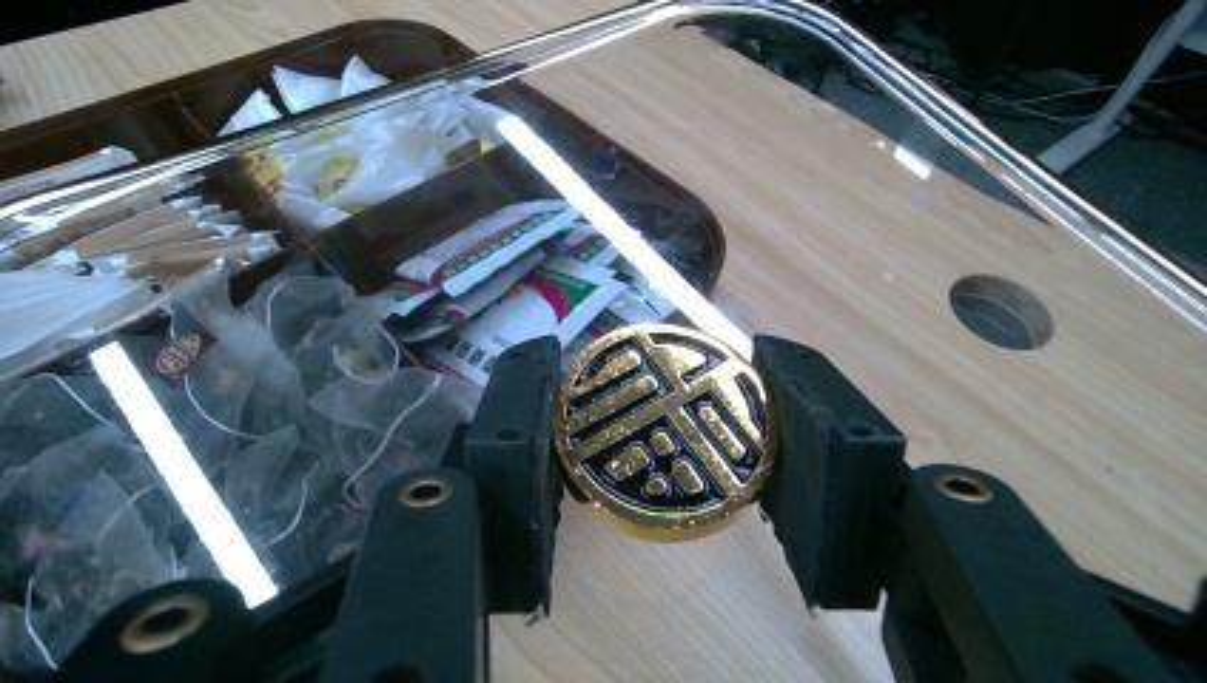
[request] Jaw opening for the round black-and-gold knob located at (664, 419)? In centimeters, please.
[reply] It measures about 3.3 centimeters.
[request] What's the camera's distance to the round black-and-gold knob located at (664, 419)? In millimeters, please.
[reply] About 90 millimeters from the camera.
